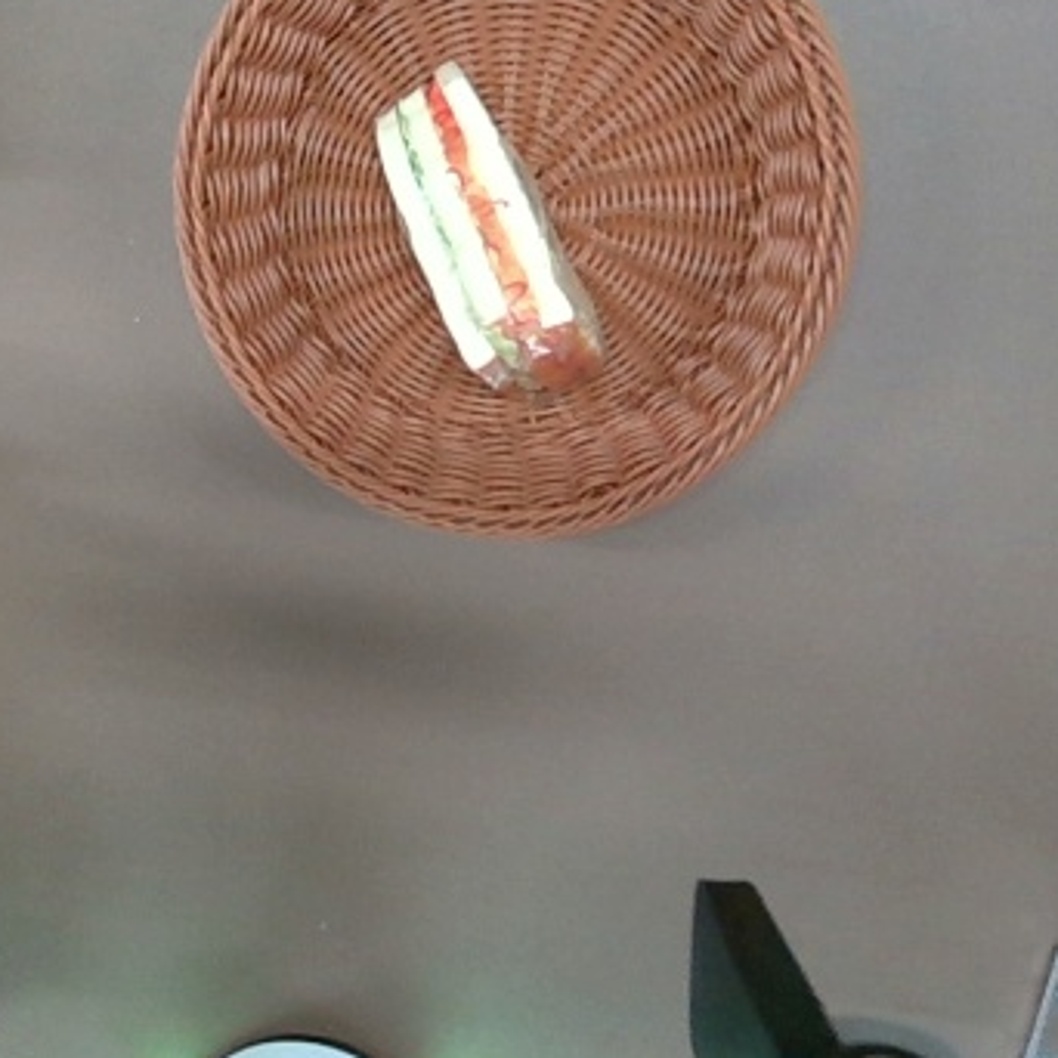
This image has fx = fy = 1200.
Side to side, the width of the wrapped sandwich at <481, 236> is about 53 mm.
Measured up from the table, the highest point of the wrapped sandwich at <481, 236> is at 124 mm.
